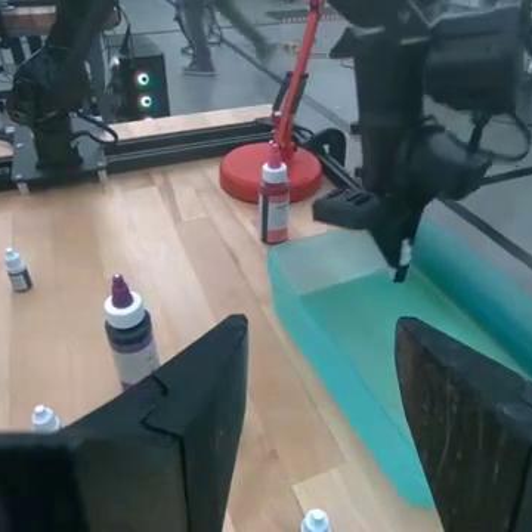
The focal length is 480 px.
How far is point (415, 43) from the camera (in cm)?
36.7
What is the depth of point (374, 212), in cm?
40.2
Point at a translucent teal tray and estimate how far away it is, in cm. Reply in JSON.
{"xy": [340, 303], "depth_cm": 49.9}
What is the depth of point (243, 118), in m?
0.861
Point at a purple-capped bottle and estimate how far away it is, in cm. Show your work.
Location: (129, 334)
Endpoints: (108, 335), (151, 325)
Span in pixels = √((151 - 108)² + (335 - 325)²) = 44 px
True span ≈ 3.2 cm
Distance = focal length × true span / span in pixels = 480 × 3.2 / 44 = 34.9 cm
